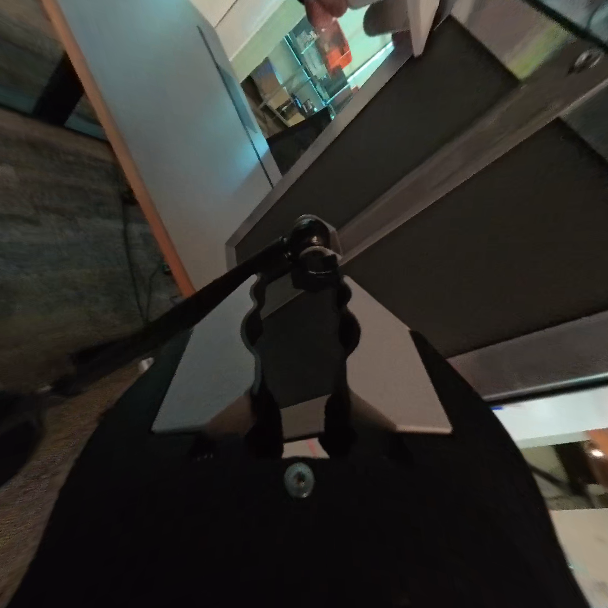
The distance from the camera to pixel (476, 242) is 0.127 meters.
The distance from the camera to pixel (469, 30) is 0.149 meters.
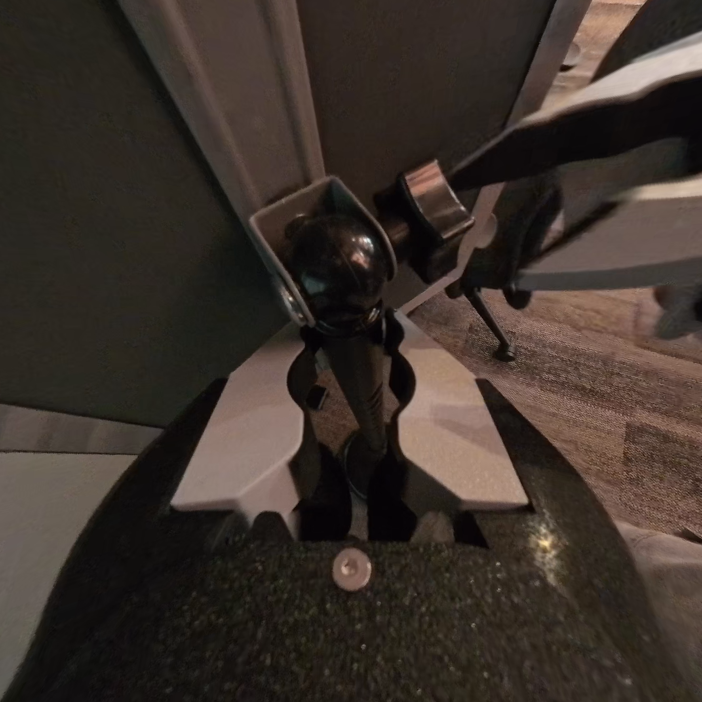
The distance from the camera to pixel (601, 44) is 1.702 meters.
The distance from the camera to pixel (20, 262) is 0.072 meters.
